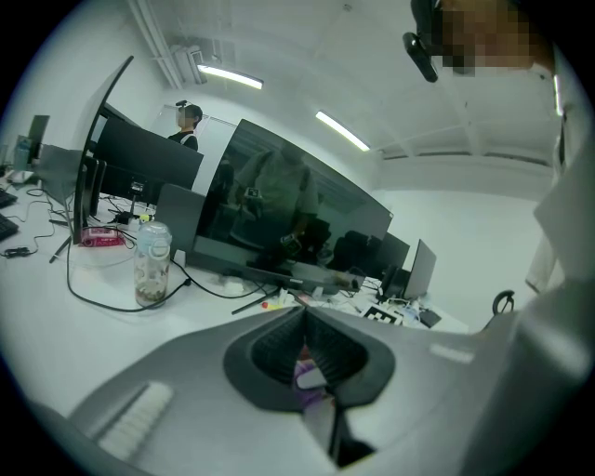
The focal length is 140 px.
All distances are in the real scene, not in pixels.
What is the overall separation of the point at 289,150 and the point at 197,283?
0.46 m

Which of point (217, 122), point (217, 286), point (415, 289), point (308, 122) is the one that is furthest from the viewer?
point (308, 122)

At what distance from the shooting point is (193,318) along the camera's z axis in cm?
24.8

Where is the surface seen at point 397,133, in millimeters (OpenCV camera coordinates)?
(2062, -2211, 2223)

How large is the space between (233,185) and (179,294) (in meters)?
0.32

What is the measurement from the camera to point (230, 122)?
2.17 meters

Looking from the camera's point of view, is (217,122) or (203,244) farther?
(217,122)

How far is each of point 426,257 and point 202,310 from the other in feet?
4.16

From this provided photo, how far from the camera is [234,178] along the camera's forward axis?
30.0 cm

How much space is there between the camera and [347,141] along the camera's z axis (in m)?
3.04

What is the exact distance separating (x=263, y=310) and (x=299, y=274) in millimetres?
158

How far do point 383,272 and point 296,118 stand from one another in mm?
3383

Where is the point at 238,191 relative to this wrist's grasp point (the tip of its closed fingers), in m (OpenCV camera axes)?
(-0.156, -0.164, 0.201)

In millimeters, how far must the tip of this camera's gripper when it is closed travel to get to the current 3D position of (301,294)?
471

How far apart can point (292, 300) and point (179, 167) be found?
94.1 centimetres

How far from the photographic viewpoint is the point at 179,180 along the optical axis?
653mm

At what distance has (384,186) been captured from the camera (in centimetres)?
317.5

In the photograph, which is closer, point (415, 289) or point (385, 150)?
point (415, 289)

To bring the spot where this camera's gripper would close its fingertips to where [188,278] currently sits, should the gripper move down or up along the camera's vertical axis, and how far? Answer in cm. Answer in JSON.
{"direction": "down", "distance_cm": 6.8}

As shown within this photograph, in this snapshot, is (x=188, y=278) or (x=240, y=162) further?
(x=188, y=278)

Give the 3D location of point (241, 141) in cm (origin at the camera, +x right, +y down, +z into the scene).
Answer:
(-14.0, -22.7, 28.2)

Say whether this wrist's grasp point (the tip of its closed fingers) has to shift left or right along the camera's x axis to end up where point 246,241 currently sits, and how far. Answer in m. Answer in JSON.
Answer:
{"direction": "left", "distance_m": 0.146}

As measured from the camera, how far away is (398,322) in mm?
172

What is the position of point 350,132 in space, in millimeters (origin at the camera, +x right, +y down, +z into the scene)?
(923, -1917, 2135)

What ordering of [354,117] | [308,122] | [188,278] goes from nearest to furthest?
[188,278]
[354,117]
[308,122]

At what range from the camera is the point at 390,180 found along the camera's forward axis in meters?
3.08

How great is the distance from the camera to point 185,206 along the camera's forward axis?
37.0 centimetres
